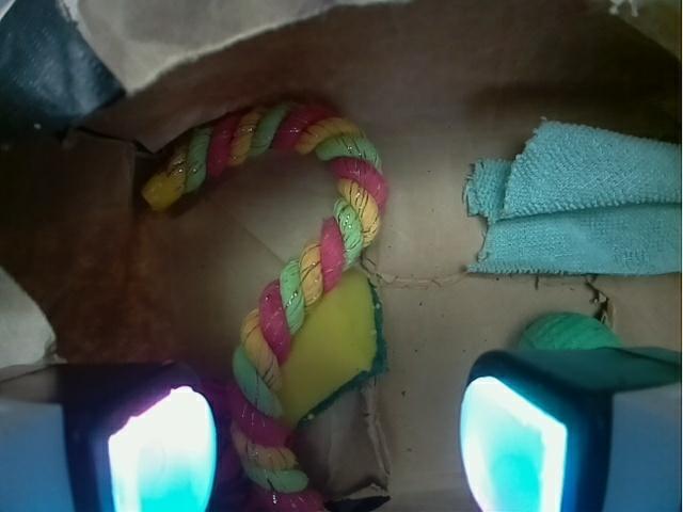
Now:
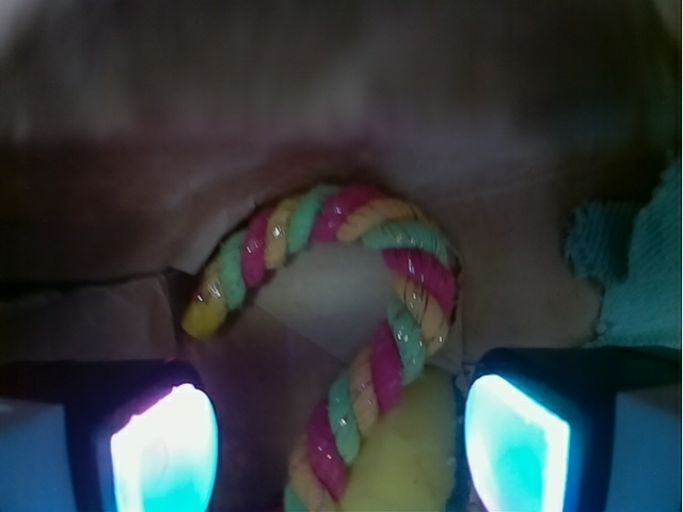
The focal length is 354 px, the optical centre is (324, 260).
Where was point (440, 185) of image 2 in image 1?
[381, 125]
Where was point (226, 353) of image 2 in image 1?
[175, 236]
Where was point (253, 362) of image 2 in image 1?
[199, 247]
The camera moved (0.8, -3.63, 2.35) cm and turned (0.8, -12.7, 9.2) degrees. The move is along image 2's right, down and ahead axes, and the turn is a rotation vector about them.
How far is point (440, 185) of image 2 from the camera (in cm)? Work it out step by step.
Same point in image 1: (381, 125)
Lens distortion: small
Without the rotation = (381, 125) rotated by (-0.8, 12.7, -9.2) degrees = (441, 109)
Shift in y = 109 - 185 = -76 px
Pixels from centre = 109 - 260 = -151 px
Depth = (focal length * move down - pixels from centre * move ahead) / shift = (354 * (-3.63) - (-151) * 2.35) / (-76) = (-1285.02 - (-354.85)) / (-76) = -930.17 / (-76) = 12.2 cm
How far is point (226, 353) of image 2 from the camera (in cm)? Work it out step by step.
Same point in image 1: (175, 236)
Lens distortion: small
Without the rotation = (175, 236) rotated by (-0.8, 12.7, -9.2) degrees = (259, 259)
Shift in y = 259 - 353 = -94 px
Pixels from centre = 259 - 260 = -1 px
Depth = (focal length * move down - pixels from centre * move ahead) / shift = (354 * (-3.63) - (-1) * 2.35) / (-94) = (-1285.02 - (-2.35)) / (-94) = -1282.67 / (-94) = 13.6 cm
